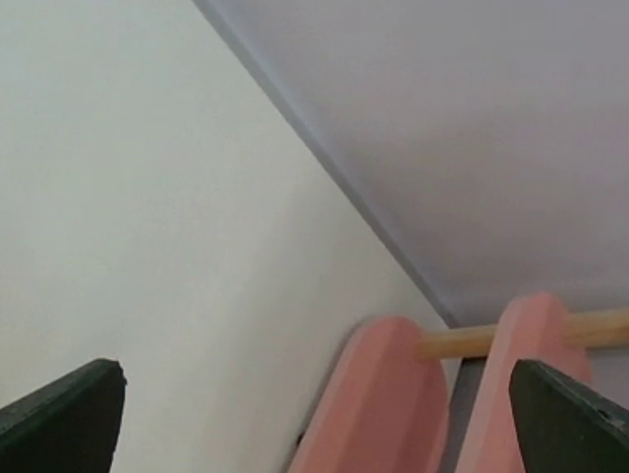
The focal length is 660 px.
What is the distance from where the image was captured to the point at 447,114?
24.42 inches

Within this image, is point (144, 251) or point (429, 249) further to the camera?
point (429, 249)

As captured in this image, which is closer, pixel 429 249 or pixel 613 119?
pixel 613 119

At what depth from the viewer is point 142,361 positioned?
484 mm

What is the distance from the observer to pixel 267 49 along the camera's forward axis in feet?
2.082

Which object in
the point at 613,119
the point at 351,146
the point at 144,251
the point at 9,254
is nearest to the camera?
the point at 9,254

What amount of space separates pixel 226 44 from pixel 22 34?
0.194 m

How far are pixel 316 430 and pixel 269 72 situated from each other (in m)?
0.342

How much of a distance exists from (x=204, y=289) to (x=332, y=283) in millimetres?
163

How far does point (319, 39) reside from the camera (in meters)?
0.609

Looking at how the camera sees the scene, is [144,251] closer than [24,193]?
No

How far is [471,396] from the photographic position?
0.738m

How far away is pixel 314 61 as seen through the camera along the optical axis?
628mm

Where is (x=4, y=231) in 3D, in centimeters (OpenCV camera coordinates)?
(-20.2, -0.3, 43.1)

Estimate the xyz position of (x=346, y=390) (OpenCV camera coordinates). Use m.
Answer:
(0.030, 0.145, 0.611)

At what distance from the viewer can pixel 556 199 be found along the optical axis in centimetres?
65.0

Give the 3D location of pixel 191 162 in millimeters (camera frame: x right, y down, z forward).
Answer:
(-103, -61, 557)

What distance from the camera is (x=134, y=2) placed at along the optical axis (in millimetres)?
547

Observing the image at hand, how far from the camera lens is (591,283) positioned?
2.342ft

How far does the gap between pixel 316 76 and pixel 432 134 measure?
12.6 cm

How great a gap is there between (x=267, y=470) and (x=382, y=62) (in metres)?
0.375

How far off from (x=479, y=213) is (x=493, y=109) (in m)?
0.134

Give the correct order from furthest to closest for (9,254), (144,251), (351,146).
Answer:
(351,146)
(144,251)
(9,254)
